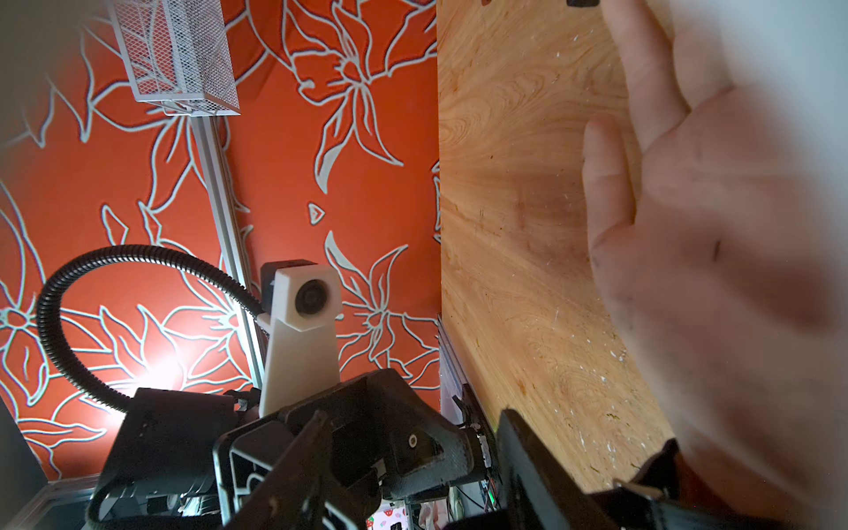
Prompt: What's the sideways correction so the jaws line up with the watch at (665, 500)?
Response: Something like 6.6 centimetres right.

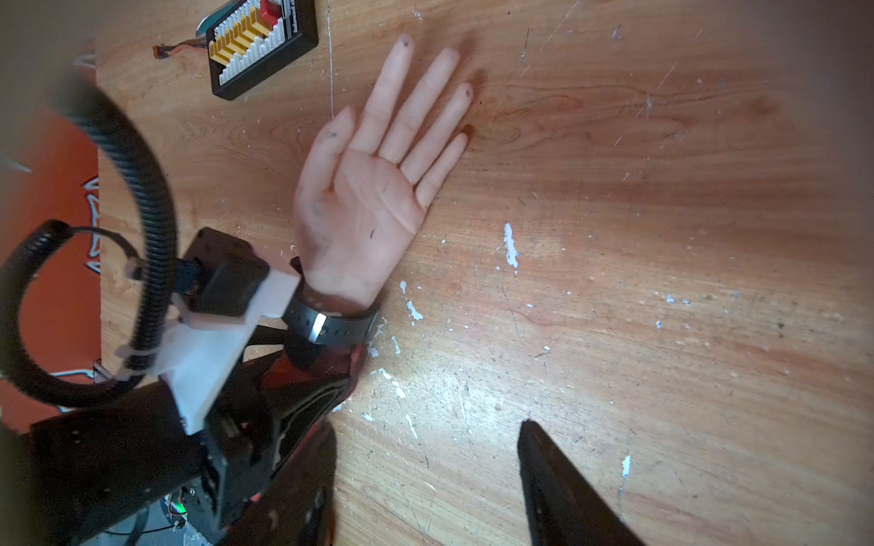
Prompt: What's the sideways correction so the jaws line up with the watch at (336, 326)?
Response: Something like 6.9 centimetres left.

